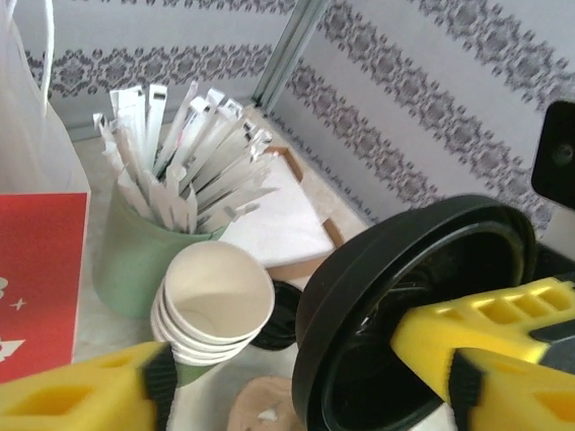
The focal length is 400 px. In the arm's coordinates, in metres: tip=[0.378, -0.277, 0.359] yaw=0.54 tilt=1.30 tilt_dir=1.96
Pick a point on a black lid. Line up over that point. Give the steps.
Black lid: pixel (347, 291)
Spot straight below the gripper: (312, 365)
Error right in the picture ≈ 0.001 m
Error up in the picture ≈ 0.012 m
Picture right, in the arm's axes = (cos(yaw), sin(yaw)) = (cos(0.54), sin(0.54)) = (0.858, 0.514)
Picture up, in the arm's axes = (-sin(yaw), cos(yaw)) = (-0.514, 0.858)
Move = error right · picture right + error up · picture up = 0.001 · (0.858, 0.514) + 0.012 · (-0.514, 0.858) = (-0.005, 0.011) m
Goal = tip + move = (0.378, -0.277) + (-0.005, 0.011) = (0.373, -0.266) m
Length of the move = √((-0.005)² + 0.011²) = 0.012 m
Lined up before the move (within 0.02 m)? 0.012 < 0.02, so yes
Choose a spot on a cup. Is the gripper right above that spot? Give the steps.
Cup: pixel (139, 248)
Spot straight below the gripper: (312, 365)
Error right in the picture ≈ -0.049 m
Error up in the picture ≈ 0.180 m
Picture right, in the arm's axes = (cos(yaw), sin(yaw)) = (cos(0.54), sin(0.54)) = (0.858, 0.514)
Picture up, in the arm's axes = (-sin(yaw), cos(yaw)) = (-0.514, 0.858)
Move = error right · picture right + error up · picture up = -0.049 · (0.858, 0.514) + 0.180 · (-0.514, 0.858) = (-0.135, 0.129) m
Goal = tip + move = (0.378, -0.277) + (-0.135, 0.129) = (0.243, -0.148) m
Length of the move = √((-0.135)² + 0.129²) = 0.187 m
Lined up (within 0.02 m)? 0.187 ≥ 0.02, so no
